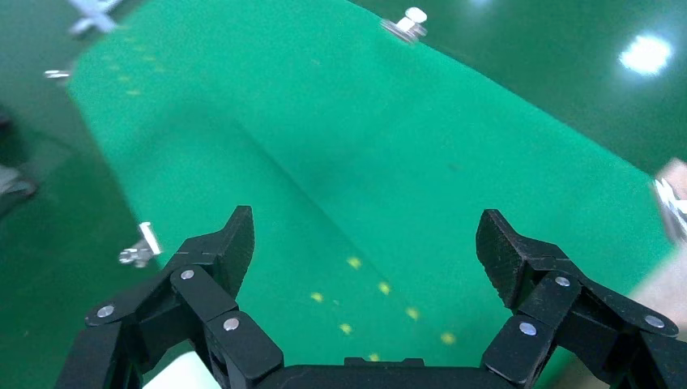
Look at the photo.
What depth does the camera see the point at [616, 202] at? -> roughly 42.2 centimetres
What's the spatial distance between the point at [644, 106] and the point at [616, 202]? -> roughly 13.8 centimetres
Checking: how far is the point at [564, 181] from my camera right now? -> roughly 44.7 centimetres
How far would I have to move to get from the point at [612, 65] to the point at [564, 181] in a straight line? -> roughly 18.6 centimetres
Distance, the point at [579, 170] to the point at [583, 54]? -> roughly 17.9 centimetres
